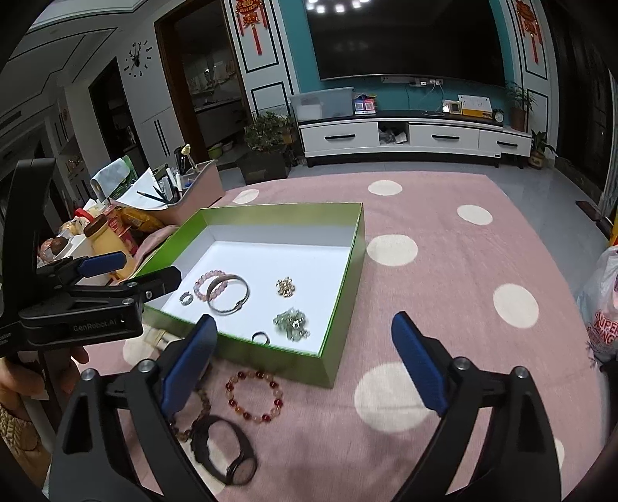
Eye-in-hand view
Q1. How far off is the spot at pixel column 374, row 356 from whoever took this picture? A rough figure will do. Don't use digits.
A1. Twenty-one centimetres

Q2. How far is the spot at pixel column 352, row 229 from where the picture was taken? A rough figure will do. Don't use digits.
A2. Thirty-one centimetres

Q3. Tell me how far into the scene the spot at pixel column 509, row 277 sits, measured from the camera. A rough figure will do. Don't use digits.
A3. Twenty-three centimetres

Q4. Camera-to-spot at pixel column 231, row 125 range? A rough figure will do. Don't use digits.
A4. Three hundred twenty-six centimetres

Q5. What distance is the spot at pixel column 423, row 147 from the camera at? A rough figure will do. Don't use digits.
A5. One hundred fifty-four centimetres

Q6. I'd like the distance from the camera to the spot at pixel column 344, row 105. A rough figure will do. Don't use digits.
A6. One hundred fifty-three centimetres

